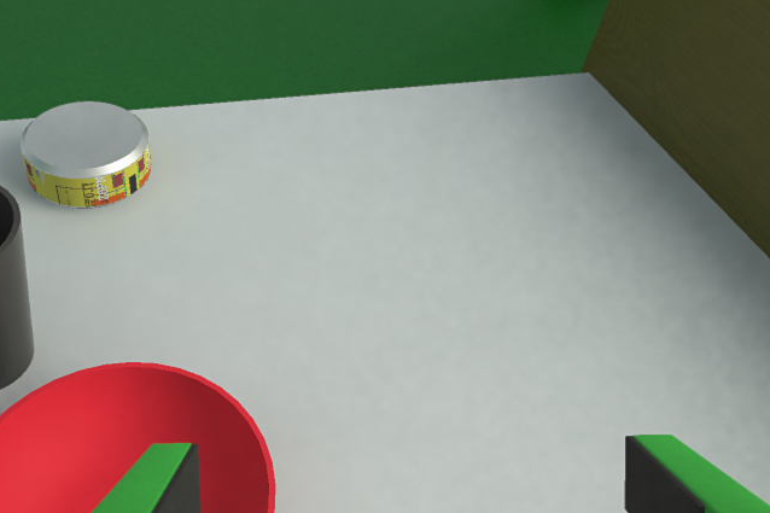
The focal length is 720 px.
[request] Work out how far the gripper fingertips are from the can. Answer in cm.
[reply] Something like 40.8 cm.
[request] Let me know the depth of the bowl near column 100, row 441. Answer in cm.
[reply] Roughly 36.9 cm from the viewpoint.
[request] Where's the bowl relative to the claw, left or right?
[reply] Looks like left.
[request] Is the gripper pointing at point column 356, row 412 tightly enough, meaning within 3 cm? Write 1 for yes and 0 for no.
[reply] 0
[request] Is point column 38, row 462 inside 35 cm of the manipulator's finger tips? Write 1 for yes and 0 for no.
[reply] 1
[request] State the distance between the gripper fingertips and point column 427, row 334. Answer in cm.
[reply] My estimate: 32.2 cm.
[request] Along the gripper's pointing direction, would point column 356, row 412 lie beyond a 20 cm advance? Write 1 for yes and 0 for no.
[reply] 1
